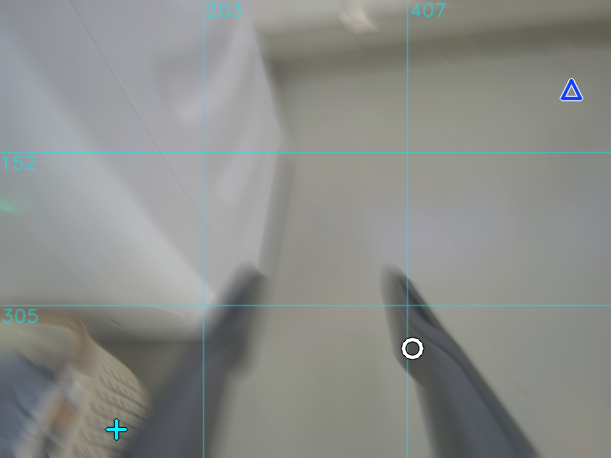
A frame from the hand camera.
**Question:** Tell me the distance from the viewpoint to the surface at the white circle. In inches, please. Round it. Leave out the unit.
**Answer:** 3

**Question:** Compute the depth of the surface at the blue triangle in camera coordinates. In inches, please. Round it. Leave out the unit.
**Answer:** 24

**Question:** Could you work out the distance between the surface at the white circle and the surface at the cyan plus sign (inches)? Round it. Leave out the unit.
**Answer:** 14

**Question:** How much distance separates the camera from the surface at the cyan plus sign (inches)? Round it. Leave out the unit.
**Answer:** 12

